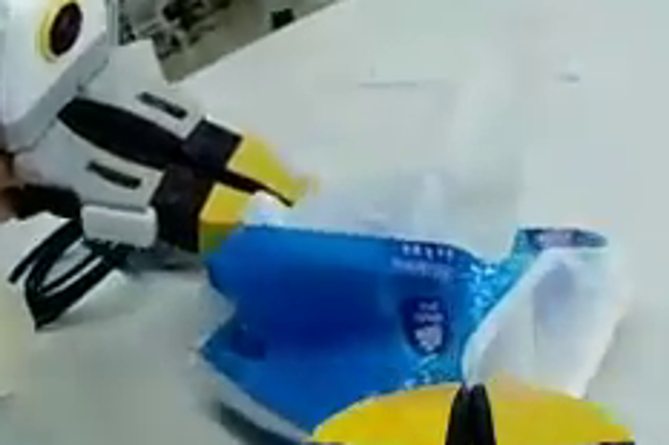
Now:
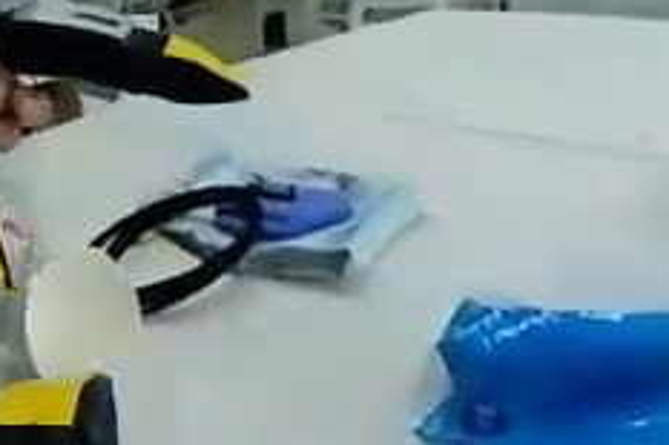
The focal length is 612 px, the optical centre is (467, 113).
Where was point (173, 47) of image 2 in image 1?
moved
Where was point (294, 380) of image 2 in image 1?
[140, 352]
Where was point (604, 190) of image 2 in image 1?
[486, 120]
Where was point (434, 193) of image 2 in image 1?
[321, 154]
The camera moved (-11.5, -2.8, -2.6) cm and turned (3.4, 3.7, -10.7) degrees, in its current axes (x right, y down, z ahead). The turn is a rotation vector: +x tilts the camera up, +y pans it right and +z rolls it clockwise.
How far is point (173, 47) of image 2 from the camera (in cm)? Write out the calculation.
In image 1: it moved, so can't triangulate
Depth by eye ≈ 27.7 cm
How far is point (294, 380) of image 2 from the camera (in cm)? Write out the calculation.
In image 1: (140, 352)
Lens distortion: too large to triangulate
Depth by eye ≈ 26.2 cm
